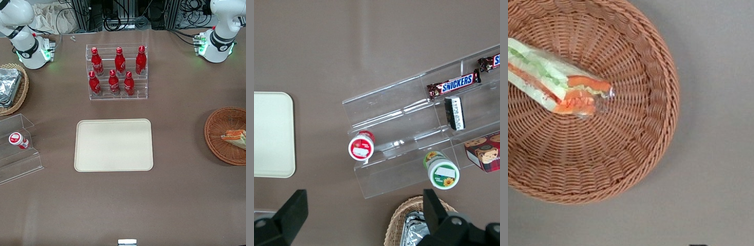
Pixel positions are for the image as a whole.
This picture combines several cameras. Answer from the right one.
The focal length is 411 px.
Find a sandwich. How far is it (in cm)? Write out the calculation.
Location: (551, 76)
Endpoints: (540, 104), (562, 59)
Apparent span = √((562 − 540)² + (104 − 59)²) = 50 px
True span ≈ 6.4 cm
Depth = focal length × true span / apparent span = 411 × 6.4 / 50 = 52.6 cm
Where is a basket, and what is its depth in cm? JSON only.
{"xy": [565, 156], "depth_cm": 59.1}
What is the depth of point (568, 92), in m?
0.509
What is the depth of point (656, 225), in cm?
63.1
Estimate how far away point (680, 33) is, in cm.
55.8
